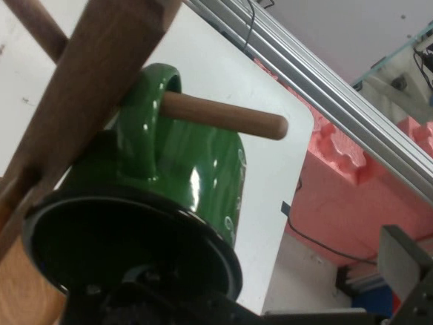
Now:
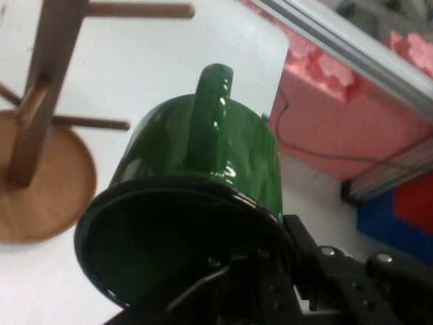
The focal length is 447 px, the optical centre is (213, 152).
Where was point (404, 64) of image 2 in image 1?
[423, 154]
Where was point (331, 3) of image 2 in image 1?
[349, 79]
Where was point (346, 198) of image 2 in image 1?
[342, 286]
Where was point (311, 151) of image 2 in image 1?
[311, 230]
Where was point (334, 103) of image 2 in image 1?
[343, 184]
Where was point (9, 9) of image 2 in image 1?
[8, 49]
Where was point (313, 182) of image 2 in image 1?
[309, 264]
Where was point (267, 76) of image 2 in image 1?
[289, 155]
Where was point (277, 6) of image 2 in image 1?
[298, 78]
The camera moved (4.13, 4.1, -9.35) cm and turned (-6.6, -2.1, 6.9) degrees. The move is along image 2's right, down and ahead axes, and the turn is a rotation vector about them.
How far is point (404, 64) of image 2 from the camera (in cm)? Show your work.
Match in image 1: (423, 154)
Lens distortion: small
Without the rotation = (423, 154) rotated by (6.6, 2.1, -6.9) degrees = (441, 75)
Parallax in x = 441 − 404 = 37 px
Pixels from centre = 441 − 213 = 228 px
Depth = (focal length × move right − pixels from centre × move ahead) / parallax = (447 × 4.13 − 228 × (-9.35)) / 37 = (1846.11 − (-2131.8)) / 37 = 3977.91 / 37 = 107.5 cm
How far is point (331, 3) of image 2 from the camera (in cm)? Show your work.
Match in image 1: (349, 79)
Lens distortion: small
Without the rotation = (349, 79) rotated by (6.6, 2.1, -6.9) degrees = (358, 6)
Parallax in x = 358 − 331 = 27 px
Pixels from centre = 358 − 213 = 145 px
Depth = (focal length × move right − pixels from centre × move ahead) / parallax = (447 × 4.13 − 145 × (-9.35)) / 27 = (1846.11 − (-1355.75)) / 27 = 3201.86 / 27 = 118.6 cm
